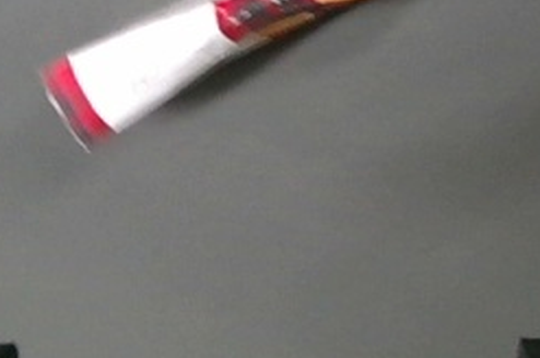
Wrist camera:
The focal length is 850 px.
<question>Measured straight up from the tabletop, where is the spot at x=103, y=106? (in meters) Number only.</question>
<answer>0.105</answer>
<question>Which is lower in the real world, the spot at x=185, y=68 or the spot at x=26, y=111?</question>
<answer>spot at x=26, y=111</answer>
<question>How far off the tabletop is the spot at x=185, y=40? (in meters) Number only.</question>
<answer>0.107</answer>
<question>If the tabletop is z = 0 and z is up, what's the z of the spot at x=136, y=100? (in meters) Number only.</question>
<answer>0.105</answer>
